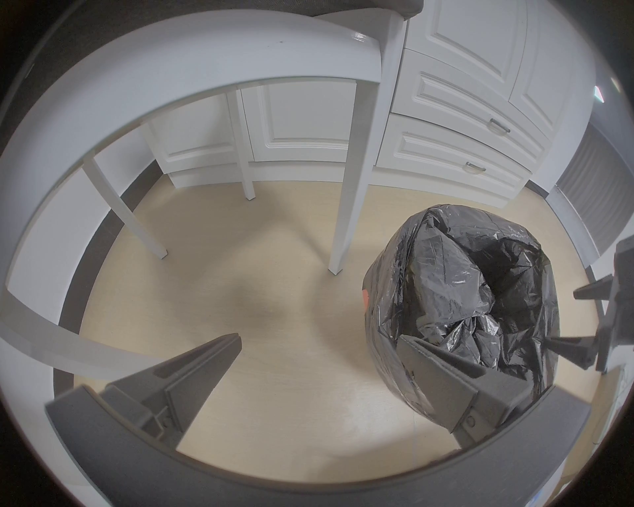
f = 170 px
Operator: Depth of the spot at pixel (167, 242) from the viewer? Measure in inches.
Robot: ~16.8 inches
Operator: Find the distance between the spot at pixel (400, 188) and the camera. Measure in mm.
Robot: ~594 millimetres
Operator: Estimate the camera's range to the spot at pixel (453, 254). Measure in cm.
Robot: ~12.8 centimetres
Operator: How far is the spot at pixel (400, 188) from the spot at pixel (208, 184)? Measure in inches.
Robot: ~29.4 inches
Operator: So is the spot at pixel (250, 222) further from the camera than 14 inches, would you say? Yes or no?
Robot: Yes
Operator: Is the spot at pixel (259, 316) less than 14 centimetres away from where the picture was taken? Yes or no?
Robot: No
